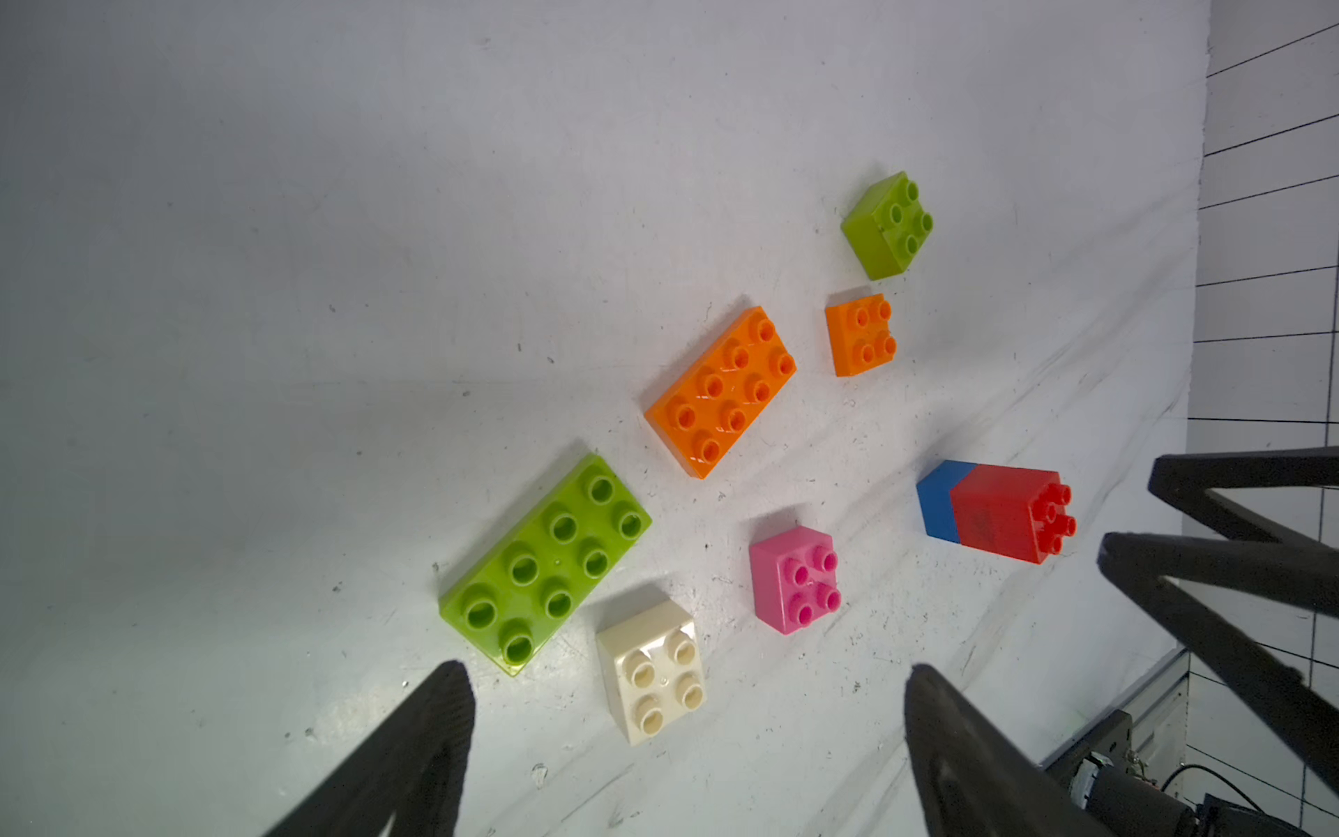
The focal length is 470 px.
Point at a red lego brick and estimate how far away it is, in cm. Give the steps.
Location: (1011, 503)
Opposite edges: (1008, 555), (1017, 468)
Apparent span = sqrt((1017 - 1008)^2 + (555 - 468)^2) = 87 px
Real span: about 4.1 cm
Distance = focal length * real span / apparent span = 470 * 4.1 / 87 = 22.1 cm
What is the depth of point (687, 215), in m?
0.180
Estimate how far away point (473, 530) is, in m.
0.146
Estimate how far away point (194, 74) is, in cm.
11.0
